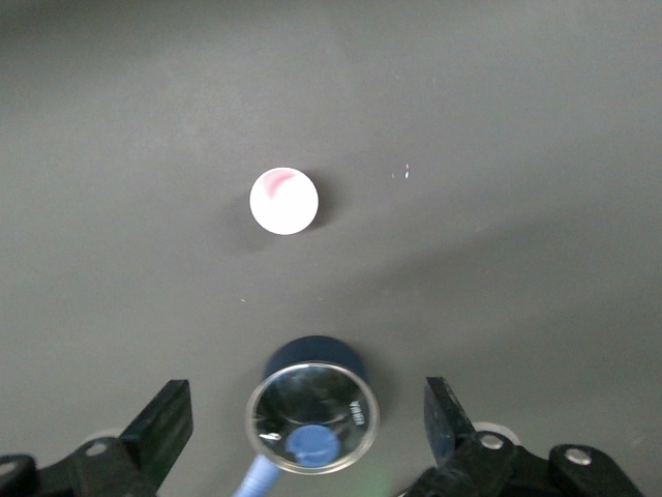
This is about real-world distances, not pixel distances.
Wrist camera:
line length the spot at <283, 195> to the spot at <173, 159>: 0.157 meters
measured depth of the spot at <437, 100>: 0.506 meters
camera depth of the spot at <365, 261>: 0.558 meters
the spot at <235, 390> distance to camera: 0.602 meters
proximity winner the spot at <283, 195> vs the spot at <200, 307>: the spot at <283, 195>
